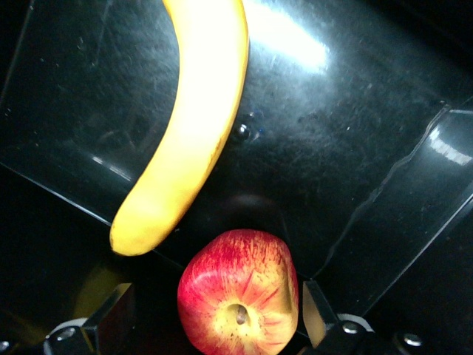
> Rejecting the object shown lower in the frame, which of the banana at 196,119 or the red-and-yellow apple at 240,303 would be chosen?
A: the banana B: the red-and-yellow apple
A: the banana
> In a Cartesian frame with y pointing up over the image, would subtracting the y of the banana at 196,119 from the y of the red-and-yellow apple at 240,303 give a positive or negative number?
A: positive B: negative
B: negative
